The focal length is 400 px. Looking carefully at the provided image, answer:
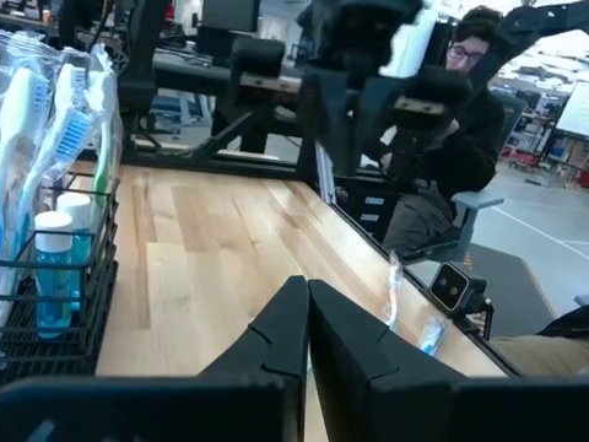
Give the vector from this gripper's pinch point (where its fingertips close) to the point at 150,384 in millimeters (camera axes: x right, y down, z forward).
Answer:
(-17, -5, -75)

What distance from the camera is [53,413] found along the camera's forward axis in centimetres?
3.4

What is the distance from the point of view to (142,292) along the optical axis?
31.1 centimetres

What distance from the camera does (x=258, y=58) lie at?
1.054 feet

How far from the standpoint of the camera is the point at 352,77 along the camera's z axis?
0.286 m

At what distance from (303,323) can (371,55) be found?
0.255 metres

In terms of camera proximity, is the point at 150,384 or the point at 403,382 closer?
the point at 150,384

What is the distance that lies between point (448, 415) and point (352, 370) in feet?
0.094

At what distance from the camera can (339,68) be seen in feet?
0.946

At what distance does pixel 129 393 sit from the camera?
0.034 m

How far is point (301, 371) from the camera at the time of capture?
0.062 meters

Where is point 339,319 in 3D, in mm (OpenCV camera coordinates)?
(9, 20, 80)

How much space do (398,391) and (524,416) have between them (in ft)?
0.052

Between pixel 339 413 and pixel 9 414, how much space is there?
56 mm

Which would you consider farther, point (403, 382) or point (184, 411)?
point (403, 382)

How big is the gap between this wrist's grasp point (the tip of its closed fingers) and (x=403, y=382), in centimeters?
5.5

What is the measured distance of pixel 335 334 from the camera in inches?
2.95

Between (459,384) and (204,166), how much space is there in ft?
1.910

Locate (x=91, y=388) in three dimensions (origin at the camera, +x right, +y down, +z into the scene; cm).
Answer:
(-1.8, 1.5, 3.4)

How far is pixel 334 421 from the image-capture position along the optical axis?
0.078 metres

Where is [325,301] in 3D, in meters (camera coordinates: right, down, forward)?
(0.007, 0.018, 0.090)
